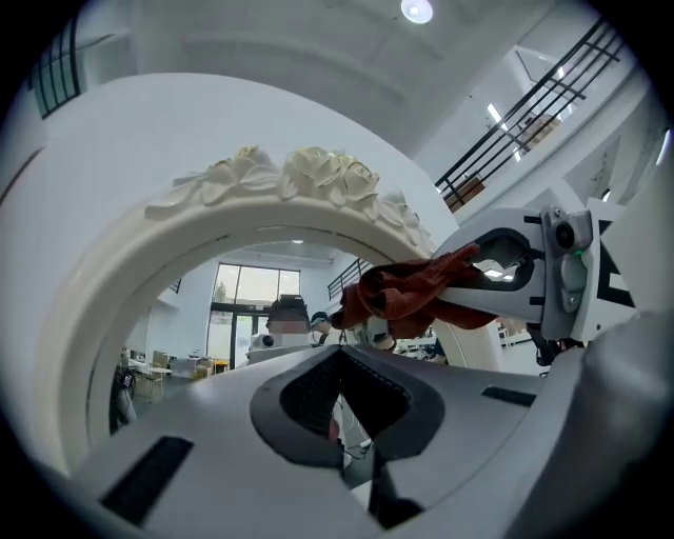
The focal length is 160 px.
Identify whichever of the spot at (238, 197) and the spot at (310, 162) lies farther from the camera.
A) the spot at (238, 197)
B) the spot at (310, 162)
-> B
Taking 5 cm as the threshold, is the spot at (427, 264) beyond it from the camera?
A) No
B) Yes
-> B
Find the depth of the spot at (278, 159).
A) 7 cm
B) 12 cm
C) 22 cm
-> B
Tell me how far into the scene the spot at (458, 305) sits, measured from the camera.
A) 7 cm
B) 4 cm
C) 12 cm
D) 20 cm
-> C
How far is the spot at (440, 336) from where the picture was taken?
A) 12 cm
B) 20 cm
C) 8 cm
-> B
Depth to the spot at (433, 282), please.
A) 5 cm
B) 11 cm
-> B
